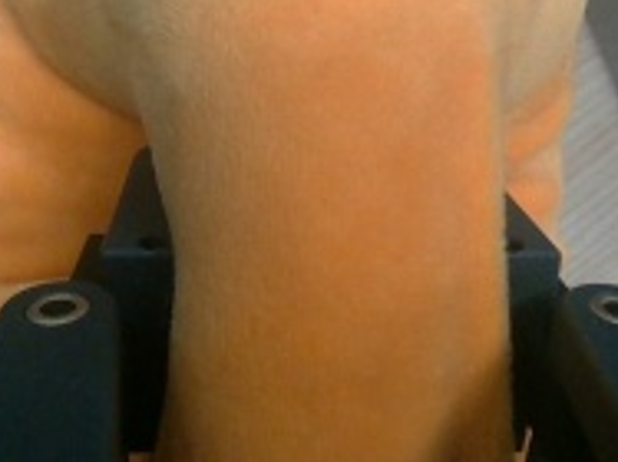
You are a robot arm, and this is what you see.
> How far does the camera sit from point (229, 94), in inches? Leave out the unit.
2.7
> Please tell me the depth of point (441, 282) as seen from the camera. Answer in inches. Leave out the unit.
2.9
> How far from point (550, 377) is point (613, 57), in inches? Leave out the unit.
11.1
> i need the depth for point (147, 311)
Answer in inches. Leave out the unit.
3.2
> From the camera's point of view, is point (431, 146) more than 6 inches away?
No.
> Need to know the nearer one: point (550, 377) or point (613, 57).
point (550, 377)
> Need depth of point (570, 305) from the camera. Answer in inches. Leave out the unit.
3.1
